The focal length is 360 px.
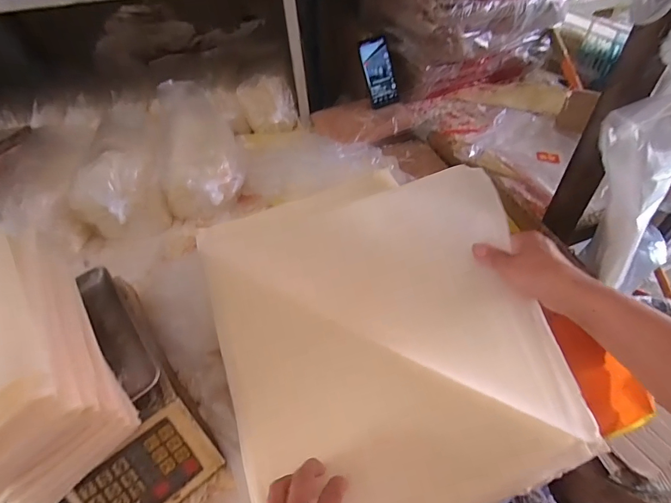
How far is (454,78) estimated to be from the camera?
0.891 meters

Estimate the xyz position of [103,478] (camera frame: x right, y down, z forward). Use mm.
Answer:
(-248, 242, 392)

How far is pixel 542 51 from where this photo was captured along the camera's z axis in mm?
936

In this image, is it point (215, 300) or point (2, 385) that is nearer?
point (2, 385)

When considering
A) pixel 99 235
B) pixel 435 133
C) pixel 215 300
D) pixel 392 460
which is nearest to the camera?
pixel 392 460

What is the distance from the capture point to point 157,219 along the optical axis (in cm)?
70.2

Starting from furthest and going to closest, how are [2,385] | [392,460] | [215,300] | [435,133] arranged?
[435,133]
[215,300]
[392,460]
[2,385]

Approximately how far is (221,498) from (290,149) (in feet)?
2.128

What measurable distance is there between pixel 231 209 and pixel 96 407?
45.5cm

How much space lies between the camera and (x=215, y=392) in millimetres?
508

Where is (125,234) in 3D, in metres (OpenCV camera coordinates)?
(-0.414, -0.033, 0.720)

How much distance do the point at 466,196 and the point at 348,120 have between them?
0.529 meters

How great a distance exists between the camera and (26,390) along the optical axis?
11.24 inches

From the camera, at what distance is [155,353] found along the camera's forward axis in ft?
1.536

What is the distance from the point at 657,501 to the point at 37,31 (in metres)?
1.812

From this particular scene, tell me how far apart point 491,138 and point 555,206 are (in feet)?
0.820

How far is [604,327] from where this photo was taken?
1.050 feet

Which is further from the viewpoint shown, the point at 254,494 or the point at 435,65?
the point at 435,65

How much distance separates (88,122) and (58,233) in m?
0.285

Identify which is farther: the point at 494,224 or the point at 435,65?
the point at 435,65

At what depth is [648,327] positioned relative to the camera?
29.5cm

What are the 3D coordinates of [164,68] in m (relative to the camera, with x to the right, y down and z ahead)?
(-0.457, -0.490, 0.975)

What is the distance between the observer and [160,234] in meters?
0.714
